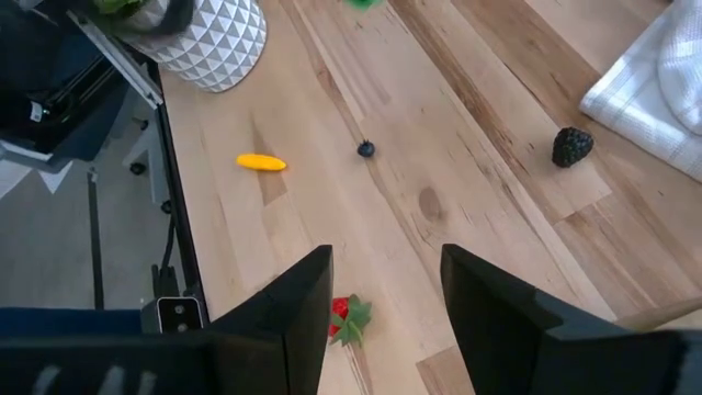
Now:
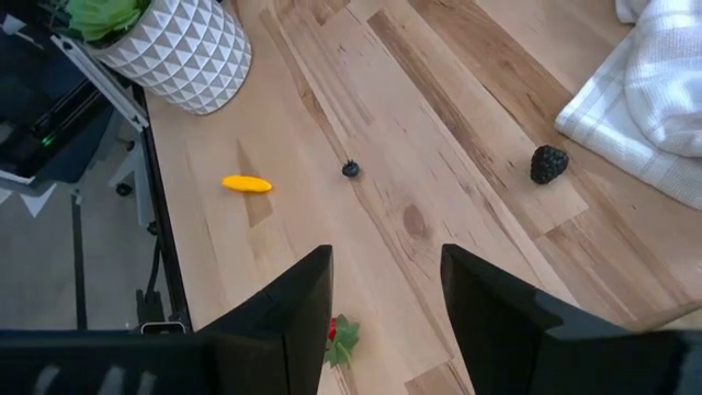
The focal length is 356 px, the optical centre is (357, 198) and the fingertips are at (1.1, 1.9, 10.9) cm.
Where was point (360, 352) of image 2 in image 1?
[372, 331]
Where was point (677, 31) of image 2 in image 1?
out of view
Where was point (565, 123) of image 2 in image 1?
[591, 104]
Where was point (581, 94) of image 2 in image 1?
[610, 75]
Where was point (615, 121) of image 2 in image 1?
[645, 102]
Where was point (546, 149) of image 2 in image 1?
[570, 132]
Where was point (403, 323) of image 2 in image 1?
[415, 304]
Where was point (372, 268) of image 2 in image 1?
[385, 249]
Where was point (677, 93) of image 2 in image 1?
out of view
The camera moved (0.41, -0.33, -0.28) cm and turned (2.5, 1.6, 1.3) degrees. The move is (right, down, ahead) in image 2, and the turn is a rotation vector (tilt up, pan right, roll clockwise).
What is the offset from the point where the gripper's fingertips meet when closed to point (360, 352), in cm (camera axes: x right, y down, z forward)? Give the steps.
Match in image 1: (372, 331)
Lens distortion: small
Corrected for the turn = (372, 331) rotated by (-2.5, -1.6, -1.3) degrees = (365, 349)
Disparity in x = 365 − 360 = 5 px, too small to triangulate
Estimated depth ≈ 27.6 cm
Right of the camera = (x − centre x) × depth / focal length = (360 − 357) × 27.6 / 356 = 0.2 cm
Down from the camera = (y − centre y) × depth / focal length = (352 − 198) × 27.6 / 356 = 11.9 cm
From the fingertips = (right, down, depth) − fingertips = (0.2, 11.9, 27.6) − (1.1, 1.9, 10.9) = (-0.9, 10.0, 16.7) cm
Is that point where the fingertips would close? no
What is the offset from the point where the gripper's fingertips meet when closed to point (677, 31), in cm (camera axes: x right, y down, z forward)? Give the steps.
Match in image 1: out of view, so can't triangulate
Estimated depth ≈ 22.5 cm
Right of the camera ≈ 20.4 cm
Down from the camera ≈ -10.6 cm
From the fingertips = (right, down, depth) − fingertips = (20.4, -10.6, 22.5) − (1.1, 1.9, 10.9) = (19.3, -12.5, 11.6) cm
Is that point where the fingertips would close? no
